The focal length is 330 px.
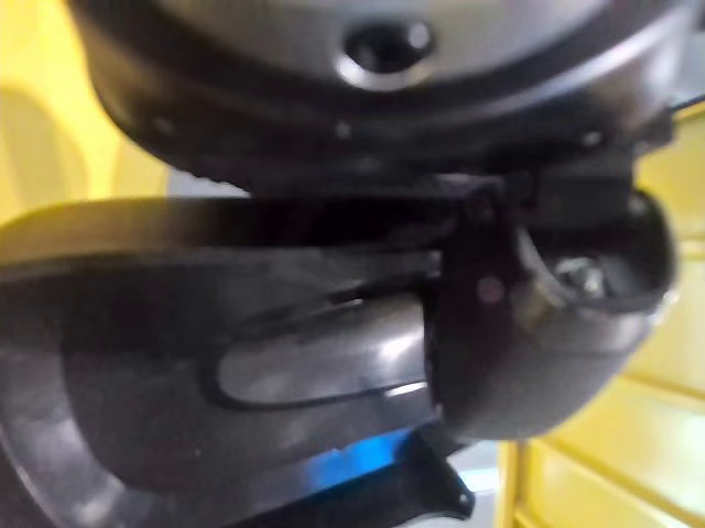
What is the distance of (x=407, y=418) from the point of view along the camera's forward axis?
8.2cm

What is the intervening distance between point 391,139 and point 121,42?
0.135ft

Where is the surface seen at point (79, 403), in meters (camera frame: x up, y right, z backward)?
(-0.025, -0.059, -0.067)

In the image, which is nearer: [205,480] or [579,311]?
[579,311]

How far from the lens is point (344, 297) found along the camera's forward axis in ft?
0.226

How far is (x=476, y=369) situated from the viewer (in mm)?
68

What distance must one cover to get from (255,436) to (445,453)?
0.056 m

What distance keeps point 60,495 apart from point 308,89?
95 millimetres

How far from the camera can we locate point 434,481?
0.099 m

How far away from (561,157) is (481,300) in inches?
1.07

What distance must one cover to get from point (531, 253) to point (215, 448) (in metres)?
0.077

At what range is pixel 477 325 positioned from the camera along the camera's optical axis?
6.3 cm

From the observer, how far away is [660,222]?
59 mm

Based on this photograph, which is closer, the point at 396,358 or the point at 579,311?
the point at 579,311

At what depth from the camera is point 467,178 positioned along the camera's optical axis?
0.199 ft

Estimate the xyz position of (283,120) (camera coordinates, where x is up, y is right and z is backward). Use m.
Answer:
(0.026, -0.014, -0.054)

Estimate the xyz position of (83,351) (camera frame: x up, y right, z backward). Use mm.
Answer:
(-14, -56, -64)

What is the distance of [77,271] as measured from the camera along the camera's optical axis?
0.057 m

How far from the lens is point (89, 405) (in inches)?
2.67

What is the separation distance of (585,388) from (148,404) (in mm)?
90
